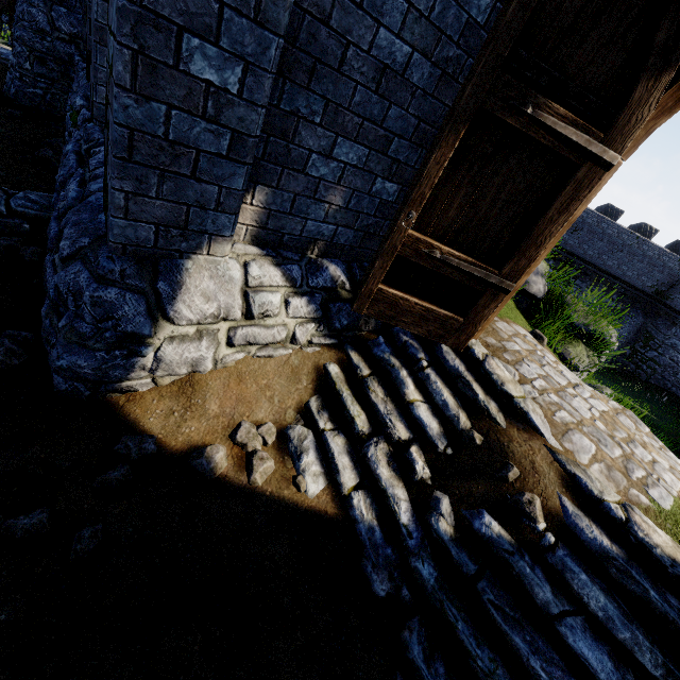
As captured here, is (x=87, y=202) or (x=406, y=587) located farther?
(x=87, y=202)

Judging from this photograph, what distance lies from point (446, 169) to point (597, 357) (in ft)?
25.2

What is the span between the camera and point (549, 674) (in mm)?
2150

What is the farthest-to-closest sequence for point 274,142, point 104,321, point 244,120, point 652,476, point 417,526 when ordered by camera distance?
point 652,476 > point 417,526 > point 274,142 > point 104,321 > point 244,120

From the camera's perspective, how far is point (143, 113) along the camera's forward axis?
6.39 feet

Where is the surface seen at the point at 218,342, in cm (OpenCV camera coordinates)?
(-105, 2, 294)

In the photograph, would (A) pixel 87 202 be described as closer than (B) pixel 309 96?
No

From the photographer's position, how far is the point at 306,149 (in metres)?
2.80

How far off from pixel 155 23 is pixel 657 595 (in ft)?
15.5

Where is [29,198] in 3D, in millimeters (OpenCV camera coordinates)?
(-3646, -1664, 3988)

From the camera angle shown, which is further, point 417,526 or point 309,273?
point 309,273

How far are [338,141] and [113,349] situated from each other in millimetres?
2429

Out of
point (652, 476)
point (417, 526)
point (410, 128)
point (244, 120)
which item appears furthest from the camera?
point (652, 476)

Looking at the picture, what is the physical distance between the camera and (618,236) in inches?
840

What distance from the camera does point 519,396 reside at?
371 cm

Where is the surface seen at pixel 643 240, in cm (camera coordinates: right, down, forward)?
(1886, -618, 2114)

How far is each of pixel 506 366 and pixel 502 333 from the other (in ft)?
2.77

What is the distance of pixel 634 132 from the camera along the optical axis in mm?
2521

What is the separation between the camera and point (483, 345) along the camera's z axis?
443 cm

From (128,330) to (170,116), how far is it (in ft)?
4.75

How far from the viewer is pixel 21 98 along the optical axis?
765cm

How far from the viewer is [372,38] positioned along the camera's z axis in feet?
8.14

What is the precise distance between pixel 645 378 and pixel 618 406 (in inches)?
955
